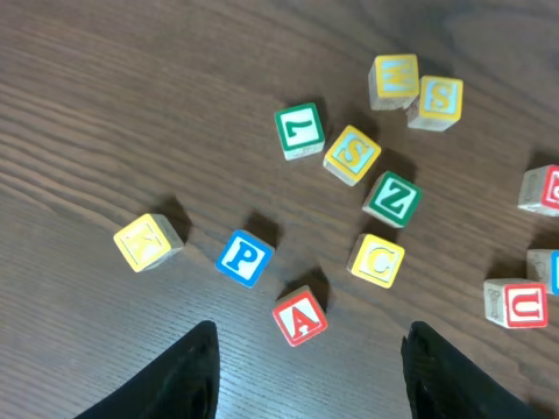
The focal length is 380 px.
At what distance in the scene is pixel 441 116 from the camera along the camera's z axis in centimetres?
26.1

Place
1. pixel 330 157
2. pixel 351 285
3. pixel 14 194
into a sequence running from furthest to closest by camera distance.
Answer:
pixel 14 194, pixel 351 285, pixel 330 157

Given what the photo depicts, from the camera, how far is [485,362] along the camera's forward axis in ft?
0.91

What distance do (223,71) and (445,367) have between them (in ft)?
0.93

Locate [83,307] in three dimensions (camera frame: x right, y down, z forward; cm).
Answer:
(-14.8, 7.5, 29.8)

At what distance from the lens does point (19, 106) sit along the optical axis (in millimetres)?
311

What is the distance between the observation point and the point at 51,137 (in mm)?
308

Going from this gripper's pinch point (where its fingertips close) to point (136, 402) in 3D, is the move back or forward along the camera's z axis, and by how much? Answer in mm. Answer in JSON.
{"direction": "back", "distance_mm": 35}

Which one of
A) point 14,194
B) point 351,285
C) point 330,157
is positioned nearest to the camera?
point 330,157

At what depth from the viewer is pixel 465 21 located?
0.29 meters

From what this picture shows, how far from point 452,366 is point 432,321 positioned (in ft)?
0.78

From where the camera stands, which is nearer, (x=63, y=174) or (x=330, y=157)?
(x=330, y=157)

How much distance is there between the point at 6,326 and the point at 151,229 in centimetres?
14.4

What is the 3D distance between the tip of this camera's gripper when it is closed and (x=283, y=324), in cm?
16.9

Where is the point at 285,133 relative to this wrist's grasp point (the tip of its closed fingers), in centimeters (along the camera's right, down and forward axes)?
(-0.2, -8.7, 17.1)

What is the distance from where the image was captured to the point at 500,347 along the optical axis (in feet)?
0.91

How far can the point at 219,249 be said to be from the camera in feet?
0.96

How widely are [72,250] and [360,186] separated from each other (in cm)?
22.6

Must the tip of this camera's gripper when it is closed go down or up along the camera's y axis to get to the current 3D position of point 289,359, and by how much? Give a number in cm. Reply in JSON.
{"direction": "down", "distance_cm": 7.9}

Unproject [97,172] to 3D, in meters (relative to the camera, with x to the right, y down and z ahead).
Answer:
(-0.141, -0.028, 0.304)

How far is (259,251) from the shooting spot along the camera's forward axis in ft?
0.86

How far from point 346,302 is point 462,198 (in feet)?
0.40

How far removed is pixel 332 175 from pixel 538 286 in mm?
167

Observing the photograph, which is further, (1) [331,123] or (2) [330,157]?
(1) [331,123]

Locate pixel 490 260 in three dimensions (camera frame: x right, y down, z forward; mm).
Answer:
(164, 39, 281)

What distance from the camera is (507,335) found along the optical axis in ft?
0.91

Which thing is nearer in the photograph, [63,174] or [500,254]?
[500,254]
